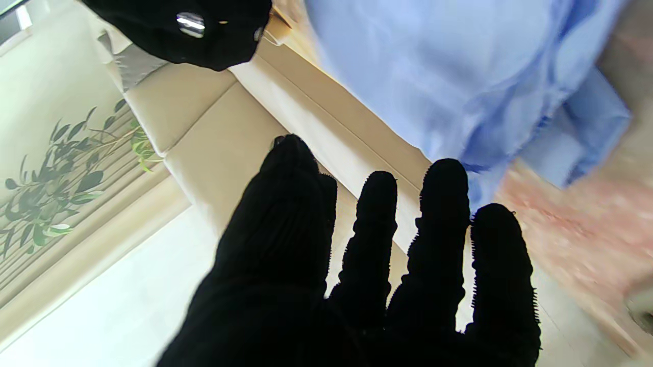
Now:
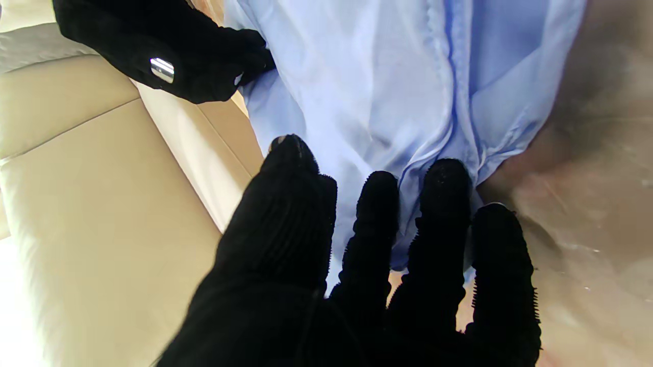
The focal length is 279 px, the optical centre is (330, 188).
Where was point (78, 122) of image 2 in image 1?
[201, 113]
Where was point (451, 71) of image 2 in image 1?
out of view
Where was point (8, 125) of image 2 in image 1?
[156, 126]
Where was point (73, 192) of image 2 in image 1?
[219, 167]
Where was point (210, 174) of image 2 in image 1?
[314, 132]
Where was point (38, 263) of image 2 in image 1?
[216, 221]
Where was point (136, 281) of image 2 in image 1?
hidden
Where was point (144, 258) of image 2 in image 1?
hidden
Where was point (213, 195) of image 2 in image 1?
[321, 149]
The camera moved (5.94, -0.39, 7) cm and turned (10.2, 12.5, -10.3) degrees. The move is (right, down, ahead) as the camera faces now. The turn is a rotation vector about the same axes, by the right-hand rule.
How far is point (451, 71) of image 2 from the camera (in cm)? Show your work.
Match in image 1: out of view, so can't triangulate
Estimated depth ≈ 10.0 cm
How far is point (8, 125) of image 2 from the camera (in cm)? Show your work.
Match in image 1: (156, 126)
Lens distortion: too large to triangulate
Estimated depth ≈ 44.4 cm
